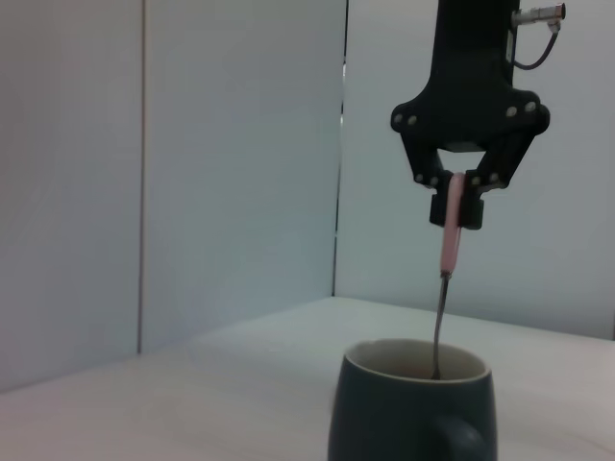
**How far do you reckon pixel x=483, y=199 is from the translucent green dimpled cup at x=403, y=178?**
Not in frame

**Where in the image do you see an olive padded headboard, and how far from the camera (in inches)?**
Olive padded headboard not found

